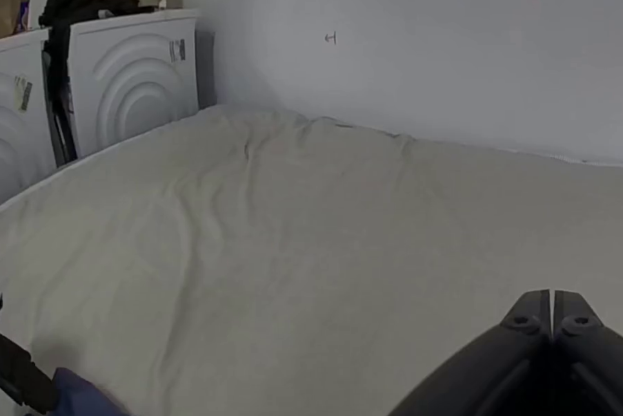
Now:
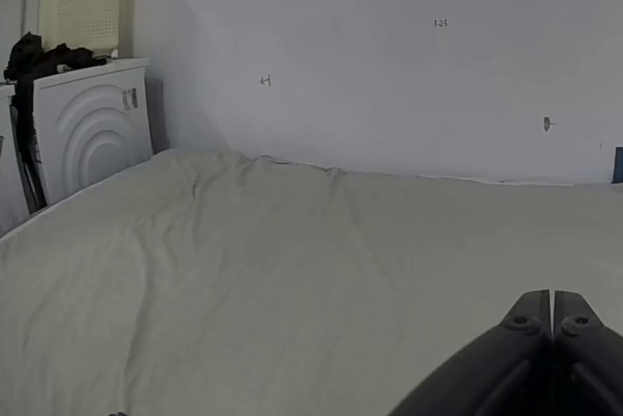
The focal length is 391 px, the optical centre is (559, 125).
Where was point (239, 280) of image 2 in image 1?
[304, 257]
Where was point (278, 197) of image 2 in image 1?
[343, 163]
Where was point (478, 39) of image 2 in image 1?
[571, 9]
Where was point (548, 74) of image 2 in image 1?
out of view
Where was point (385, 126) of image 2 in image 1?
[461, 94]
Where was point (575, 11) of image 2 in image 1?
out of view
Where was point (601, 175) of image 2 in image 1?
out of view
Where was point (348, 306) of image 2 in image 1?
[441, 294]
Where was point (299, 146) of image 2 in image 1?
[363, 110]
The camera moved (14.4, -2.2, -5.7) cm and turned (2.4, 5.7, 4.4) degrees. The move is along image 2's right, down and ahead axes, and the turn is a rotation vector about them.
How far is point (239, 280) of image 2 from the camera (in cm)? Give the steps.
Match in image 1: (304, 257)
Lens distortion: too large to triangulate
Depth ≈ 49.2 cm
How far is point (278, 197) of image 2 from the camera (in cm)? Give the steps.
Match in image 1: (343, 163)
Lens distortion: too large to triangulate
Depth ≈ 82.5 cm
